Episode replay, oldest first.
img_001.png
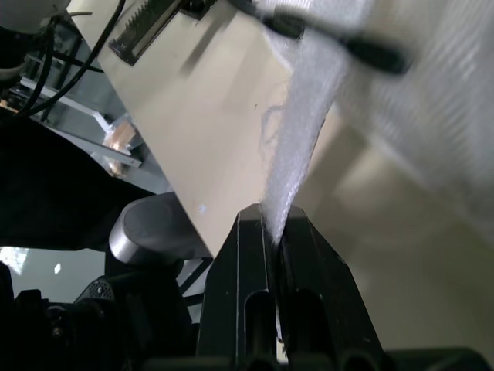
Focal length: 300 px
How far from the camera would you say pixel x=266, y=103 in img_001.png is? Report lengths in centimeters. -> approx. 14.5 cm
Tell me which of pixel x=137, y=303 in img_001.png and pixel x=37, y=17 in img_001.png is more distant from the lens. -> pixel x=137, y=303 in img_001.png
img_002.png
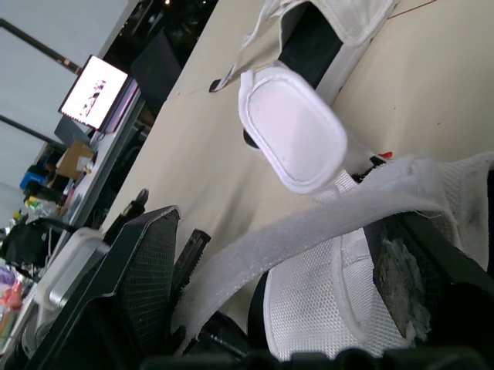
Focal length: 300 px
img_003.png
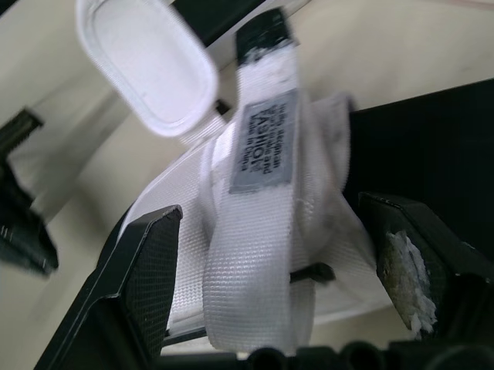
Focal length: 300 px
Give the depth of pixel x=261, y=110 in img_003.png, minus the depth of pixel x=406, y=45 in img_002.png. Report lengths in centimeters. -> -11.7 cm
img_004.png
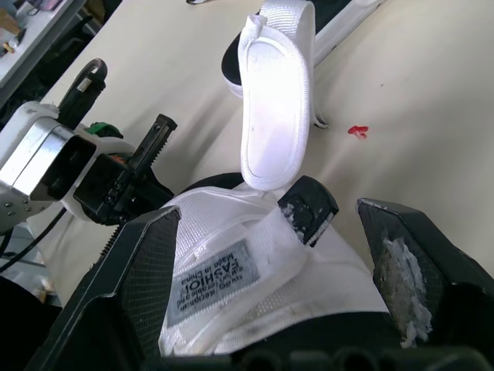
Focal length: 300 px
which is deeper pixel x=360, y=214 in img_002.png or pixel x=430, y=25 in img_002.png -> pixel x=430, y=25 in img_002.png
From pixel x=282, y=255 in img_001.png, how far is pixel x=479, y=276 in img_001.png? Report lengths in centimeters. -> approx. 6.3 cm
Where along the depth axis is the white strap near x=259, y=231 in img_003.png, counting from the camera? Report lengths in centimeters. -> approx. 7.7 cm
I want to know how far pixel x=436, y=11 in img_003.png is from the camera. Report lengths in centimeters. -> approx. 17.6 cm
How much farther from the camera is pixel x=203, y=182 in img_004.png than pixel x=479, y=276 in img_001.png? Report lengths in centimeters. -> 13.2 cm
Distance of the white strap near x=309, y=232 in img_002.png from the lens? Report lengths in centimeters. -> approx. 7.3 cm
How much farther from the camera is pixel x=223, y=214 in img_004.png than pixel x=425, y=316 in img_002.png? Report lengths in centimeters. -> 8.6 cm
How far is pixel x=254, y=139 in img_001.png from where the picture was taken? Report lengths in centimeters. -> approx. 14.4 cm
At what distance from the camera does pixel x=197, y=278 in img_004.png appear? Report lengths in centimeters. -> approx. 11.6 cm
